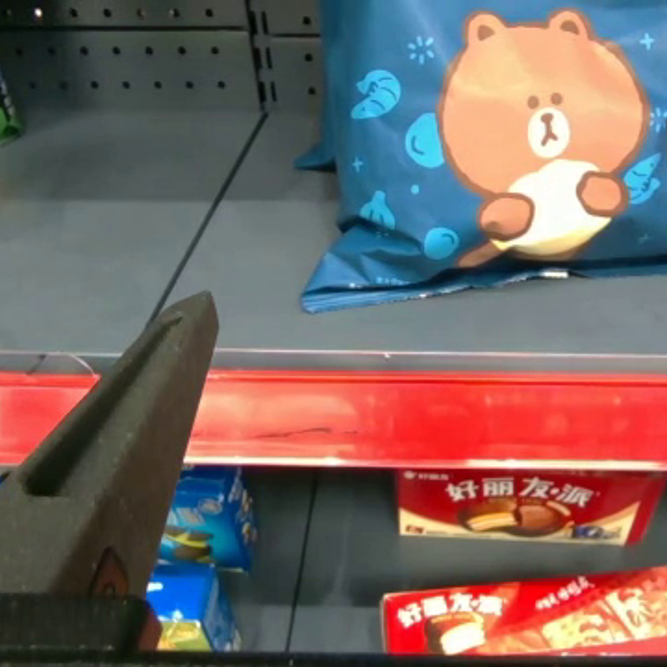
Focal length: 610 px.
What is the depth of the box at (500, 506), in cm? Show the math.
Actual size ≈ 25.6 cm
Endpoints: (398, 505), (654, 508)
Apparent size = √((654 - 398)² + (508 - 505)²) = 256 px
Depth = focal length × actual size / apparent size = 610 × 25.6 / 256 = 61.0 cm
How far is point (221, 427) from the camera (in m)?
0.260
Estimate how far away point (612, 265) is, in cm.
31.0
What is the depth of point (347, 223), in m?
0.297
